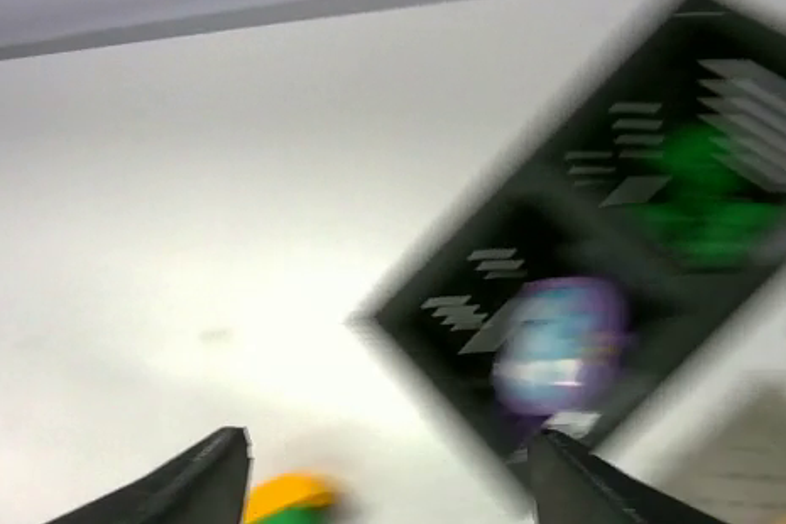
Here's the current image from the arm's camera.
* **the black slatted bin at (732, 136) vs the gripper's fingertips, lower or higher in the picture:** higher
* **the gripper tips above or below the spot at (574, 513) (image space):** above
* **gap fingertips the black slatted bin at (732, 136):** 236 millimeters
